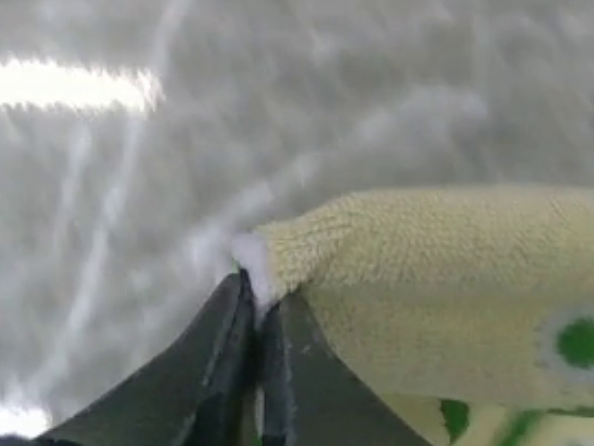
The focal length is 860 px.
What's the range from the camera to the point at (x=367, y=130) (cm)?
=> 24.3 centimetres
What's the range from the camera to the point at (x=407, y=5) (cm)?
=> 24.3 centimetres
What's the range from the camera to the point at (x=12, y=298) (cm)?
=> 23.2 centimetres
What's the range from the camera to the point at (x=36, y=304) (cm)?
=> 23.3 centimetres
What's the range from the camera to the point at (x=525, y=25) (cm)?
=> 24.8 centimetres
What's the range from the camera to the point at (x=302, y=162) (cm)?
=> 24.1 centimetres
